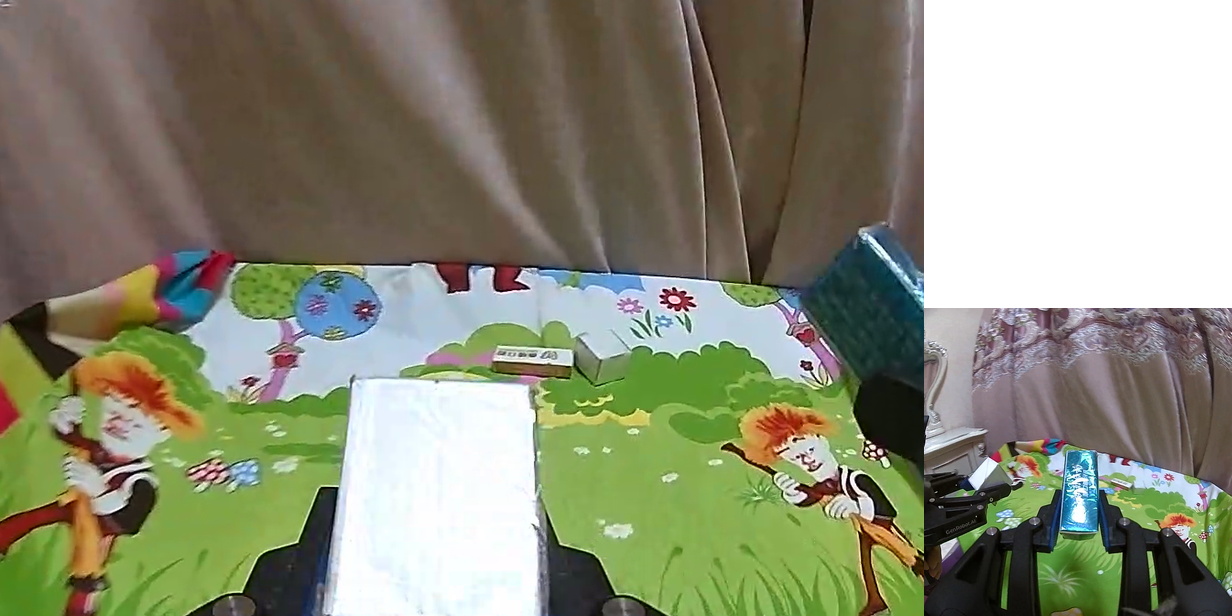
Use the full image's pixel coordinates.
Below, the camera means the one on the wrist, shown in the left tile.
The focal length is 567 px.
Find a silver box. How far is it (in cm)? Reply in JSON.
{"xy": [440, 515], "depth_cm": 9.0}
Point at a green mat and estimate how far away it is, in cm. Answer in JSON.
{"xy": [664, 546], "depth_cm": 34.5}
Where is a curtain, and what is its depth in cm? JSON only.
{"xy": [389, 89], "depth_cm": 49.9}
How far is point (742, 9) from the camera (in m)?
0.42
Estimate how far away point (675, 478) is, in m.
0.41
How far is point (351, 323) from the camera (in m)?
0.64
